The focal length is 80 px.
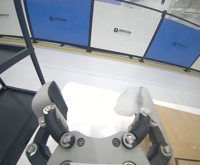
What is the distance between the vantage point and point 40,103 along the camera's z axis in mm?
76

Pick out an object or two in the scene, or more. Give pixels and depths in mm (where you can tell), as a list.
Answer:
- crumpled tape (133, 101)
- box (182, 127): 171 mm

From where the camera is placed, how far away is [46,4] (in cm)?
168.0

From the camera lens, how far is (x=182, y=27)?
174.2 cm

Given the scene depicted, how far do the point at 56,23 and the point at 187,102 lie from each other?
3.176 metres

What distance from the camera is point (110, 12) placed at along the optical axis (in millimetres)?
1707

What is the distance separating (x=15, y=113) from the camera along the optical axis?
0.482m

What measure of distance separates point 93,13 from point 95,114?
6.994 feet

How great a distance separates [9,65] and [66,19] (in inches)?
83.22

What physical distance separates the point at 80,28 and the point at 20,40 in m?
1.646

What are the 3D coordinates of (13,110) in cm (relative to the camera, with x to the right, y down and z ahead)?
(-55.3, 18.0, 49.2)

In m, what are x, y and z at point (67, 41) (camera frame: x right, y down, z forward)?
(-0.849, -1.080, 2.180)

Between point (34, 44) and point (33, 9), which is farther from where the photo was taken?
point (34, 44)

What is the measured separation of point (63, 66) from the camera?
1617 mm

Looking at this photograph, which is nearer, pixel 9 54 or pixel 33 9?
pixel 9 54

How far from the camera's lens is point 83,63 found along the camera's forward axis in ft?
5.894

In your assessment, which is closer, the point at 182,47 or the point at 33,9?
the point at 33,9

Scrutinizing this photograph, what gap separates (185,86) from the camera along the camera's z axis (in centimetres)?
180.0
